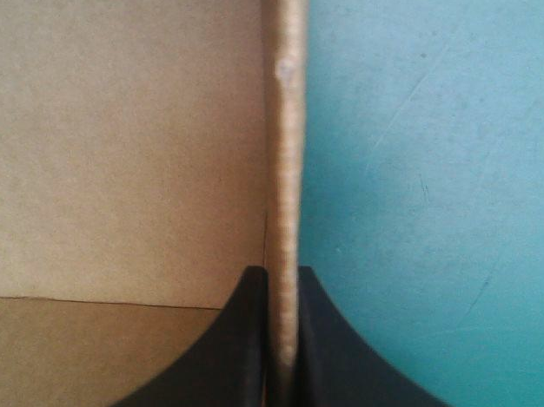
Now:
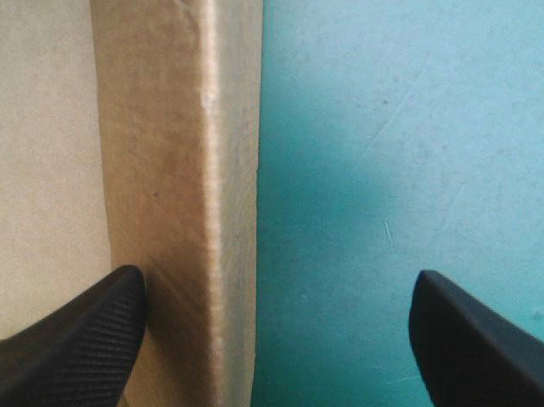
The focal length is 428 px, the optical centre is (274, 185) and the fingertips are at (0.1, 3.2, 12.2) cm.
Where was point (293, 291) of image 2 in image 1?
[329, 244]
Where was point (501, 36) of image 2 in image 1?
out of view
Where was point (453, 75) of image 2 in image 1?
[490, 28]
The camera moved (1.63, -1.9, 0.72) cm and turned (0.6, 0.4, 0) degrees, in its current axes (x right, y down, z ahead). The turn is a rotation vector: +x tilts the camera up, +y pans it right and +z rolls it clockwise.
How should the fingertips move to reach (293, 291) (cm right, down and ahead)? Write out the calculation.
Same point in image 1: (329, 244)
Lens distortion: small
With the camera's turn undone = (329, 244) rotated by (-0.6, -0.4, 0) degrees = (326, 249)
Disparity in y = 249 - 291 = -42 px
Pixels from centre = 249 - 185 = 64 px
Depth = (focal length * move down - pixels from centre * move ahead) / disparity = (428 * (-1.9) - 64 * 0.72) / (-42) = (-813.2 - 46.08) / (-42) = -859.28 / (-42) = 20.5 cm
Right of the camera = (x - centre x) * depth / focal length = (293 - 274) * 20.5 / 428 = 0.9 cm
Down from the camera = (y - centre y) * depth / focal length = (291 - 185) * 20.5 / 428 = 5.1 cm
From the fingertips = (right, down, depth) - fingertips = (0.9, 5.1, 20.5) - (0.1, 3.2, 12.2) = (0.8, 1.9, 8.3) cm
Is that point where the fingertips would close? no
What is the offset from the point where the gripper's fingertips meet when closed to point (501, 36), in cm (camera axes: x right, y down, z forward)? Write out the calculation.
Same point in image 1: out of view, so can't triangulate
Estimated depth ≈ 16.9 cm
Right of the camera = (x - centre x) * depth / focal length = (501 - 274) * 16.9 / 428 = 9.0 cm
Down from the camera = (y - centre y) * depth / focal length = (36 - 185) * 16.9 / 428 = -5.9 cm
From the fingertips = (right, down, depth) - fingertips = (9.0, -5.9, 16.9) - (0.1, 3.2, 12.2) = (8.9, -9.1, 4.7) cm
Is that point where the fingertips would close? no
